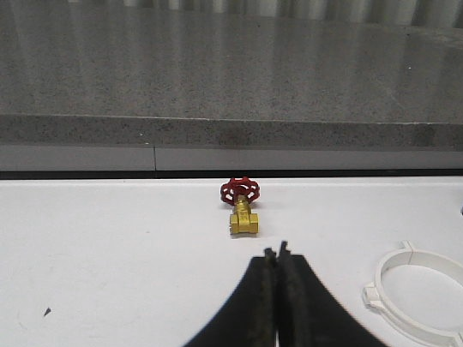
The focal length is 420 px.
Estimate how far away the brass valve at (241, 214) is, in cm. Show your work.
Physical size ≈ 3.2 cm
Opposite edges: (231, 214), (257, 214)
Size in the image = 257 - 231 = 26 px
Distance = focal length · physical size / size in the image = 420 · 3.2 / 26 = 51.7 cm
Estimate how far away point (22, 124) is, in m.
0.528
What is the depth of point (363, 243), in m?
0.527
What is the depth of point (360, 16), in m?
1.156
